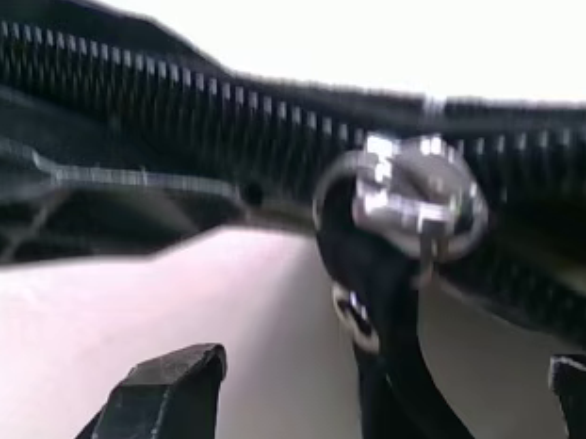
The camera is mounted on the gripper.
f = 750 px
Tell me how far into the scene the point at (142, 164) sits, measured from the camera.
0.085 meters.

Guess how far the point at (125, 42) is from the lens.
0.086 meters.

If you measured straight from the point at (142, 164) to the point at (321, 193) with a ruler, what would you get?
0.023 meters.

